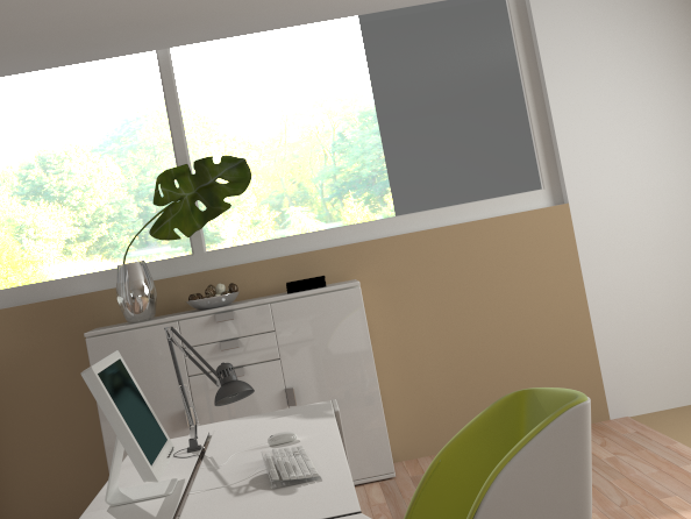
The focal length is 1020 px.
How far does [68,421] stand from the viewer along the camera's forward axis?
5.95 meters

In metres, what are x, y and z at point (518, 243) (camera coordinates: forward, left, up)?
(6.08, -1.02, 0.10)

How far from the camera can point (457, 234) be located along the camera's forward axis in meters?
6.05

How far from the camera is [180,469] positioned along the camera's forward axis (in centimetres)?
346

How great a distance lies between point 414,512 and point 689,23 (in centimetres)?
424

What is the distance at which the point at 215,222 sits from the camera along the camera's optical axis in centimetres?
608

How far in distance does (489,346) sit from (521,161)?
44.6 inches

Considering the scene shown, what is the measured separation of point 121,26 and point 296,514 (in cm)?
333

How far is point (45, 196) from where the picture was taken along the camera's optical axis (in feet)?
19.8

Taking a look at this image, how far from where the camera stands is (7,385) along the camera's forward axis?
233 inches

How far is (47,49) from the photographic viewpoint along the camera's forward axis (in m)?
5.41

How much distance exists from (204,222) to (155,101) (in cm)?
89

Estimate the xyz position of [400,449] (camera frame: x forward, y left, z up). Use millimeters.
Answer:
(6059, -322, -1107)

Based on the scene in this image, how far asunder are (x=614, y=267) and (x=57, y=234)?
3308 millimetres

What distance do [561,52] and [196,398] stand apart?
293cm

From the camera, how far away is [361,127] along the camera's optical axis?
6124 mm

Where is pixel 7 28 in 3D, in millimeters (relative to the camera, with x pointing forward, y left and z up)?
(4830, 1615, 1103)

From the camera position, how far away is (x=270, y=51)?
609 centimetres
